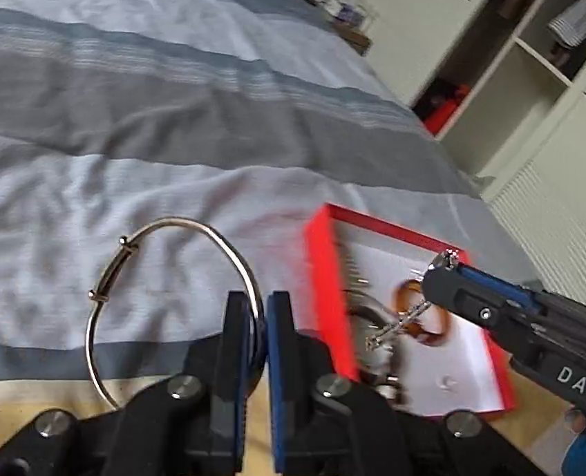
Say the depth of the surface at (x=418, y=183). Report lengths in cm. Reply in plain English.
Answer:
I'd say 61.9 cm.
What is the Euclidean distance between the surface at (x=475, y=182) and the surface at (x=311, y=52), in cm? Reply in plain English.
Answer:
Looks like 121.9 cm.
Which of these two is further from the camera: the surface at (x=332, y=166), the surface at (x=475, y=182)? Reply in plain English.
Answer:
The surface at (x=475, y=182) is further.
